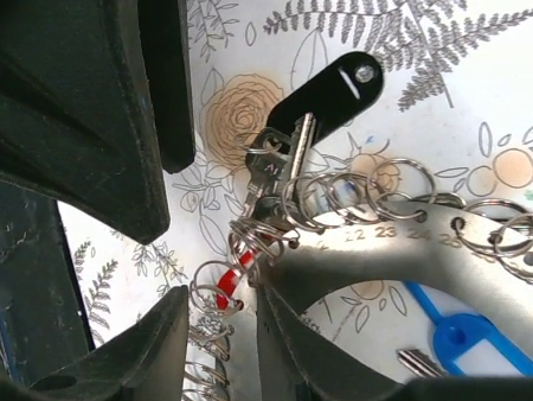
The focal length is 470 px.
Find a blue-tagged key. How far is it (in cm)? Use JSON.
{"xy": [470, 347], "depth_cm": 15.1}
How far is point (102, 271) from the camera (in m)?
0.231
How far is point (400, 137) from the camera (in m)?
0.163
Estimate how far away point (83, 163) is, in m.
0.126
